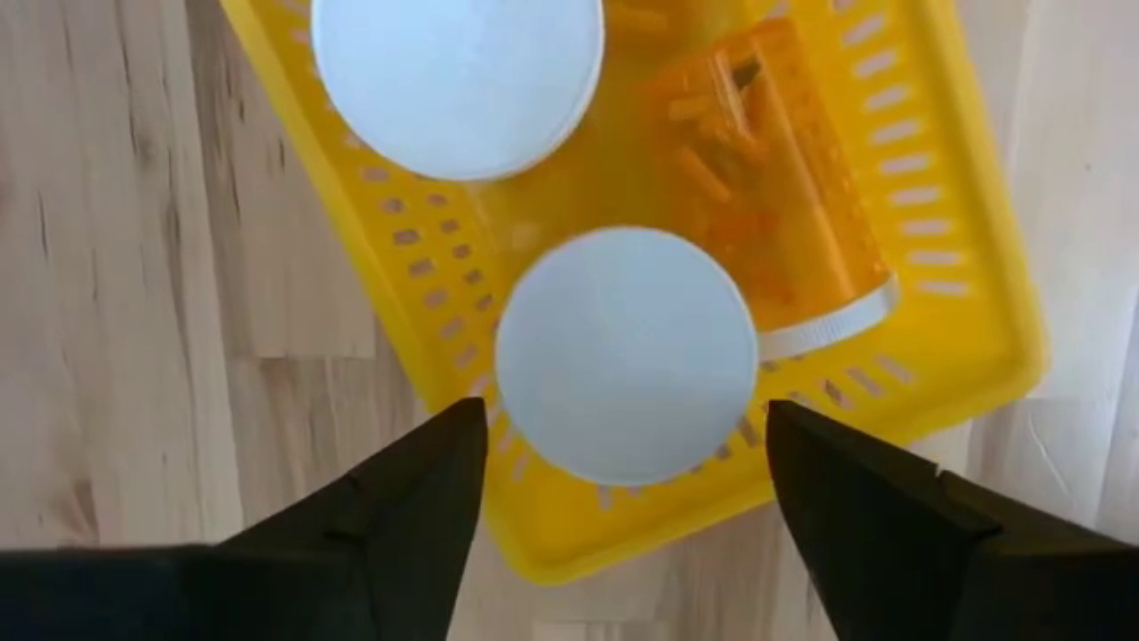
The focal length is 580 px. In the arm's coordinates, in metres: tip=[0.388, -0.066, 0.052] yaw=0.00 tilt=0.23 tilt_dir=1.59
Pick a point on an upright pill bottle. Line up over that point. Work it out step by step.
Upright pill bottle: at (623, 353)
Going straight down, the gripper lands at: (635, 421)
Offset right in the picture ≈ -0.004 m
Offset up in the picture ≈ 0.015 m
Picture right, in the arm's axes = (cos(yaw), sin(yaw)) = (cos(0.00), sin(0.00)) = (1.000, 0.000)
Picture up, in the arm's axes = (-sin(yaw), cos(yaw)) = (0.000, 1.000)
Move = offset right × picture right + offset up × picture up = -0.004 × (1.000, 0.000) + 0.015 × (0.000, 1.000) = (-0.004, 0.015) m
New position = tip + move = (0.388, -0.066) + (-0.004, 0.015) = (0.384, -0.051) m
Length of the move = √((-0.004)² + 0.015²) = 0.016 m
Lined up before the move (within 0.02 m)? 0.016 < 0.02, so yes
